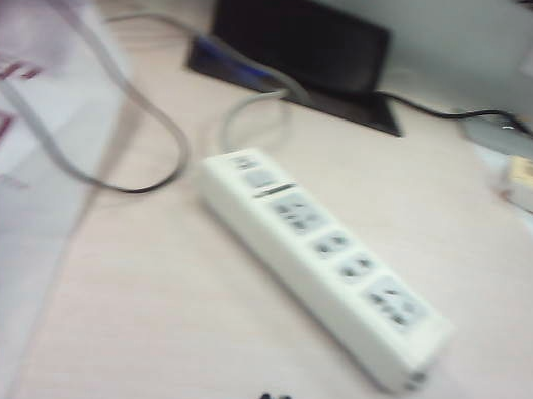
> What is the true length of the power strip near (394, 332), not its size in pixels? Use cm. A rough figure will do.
I'd put the power strip near (394, 332) at 20 centimetres.
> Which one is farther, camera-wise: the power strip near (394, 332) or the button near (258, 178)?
It would be the button.
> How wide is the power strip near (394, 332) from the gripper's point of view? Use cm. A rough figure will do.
Something like 6 centimetres.
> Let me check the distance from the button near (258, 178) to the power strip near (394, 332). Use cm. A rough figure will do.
Roughly 14 centimetres.
